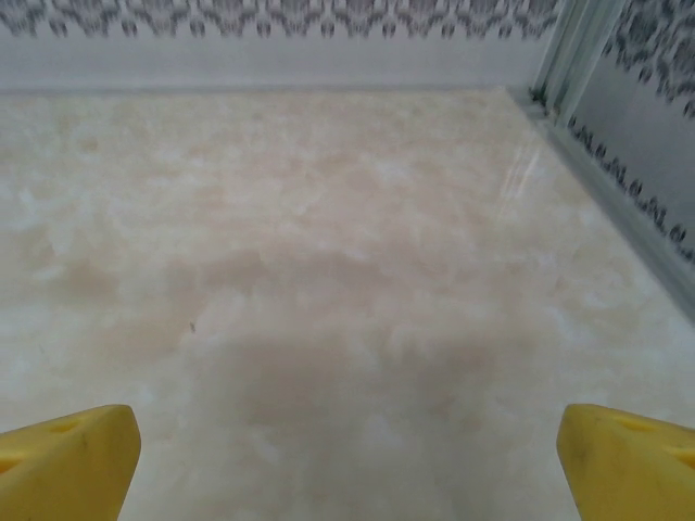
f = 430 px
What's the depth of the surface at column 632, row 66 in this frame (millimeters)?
It's about 382mm away.
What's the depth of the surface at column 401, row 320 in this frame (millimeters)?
It's about 230mm away.
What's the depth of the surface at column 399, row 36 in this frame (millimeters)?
It's about 418mm away.
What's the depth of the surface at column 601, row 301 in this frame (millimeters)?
It's about 247mm away.
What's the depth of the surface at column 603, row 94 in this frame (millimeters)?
It's about 418mm away.
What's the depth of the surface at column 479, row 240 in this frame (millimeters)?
It's about 276mm away.
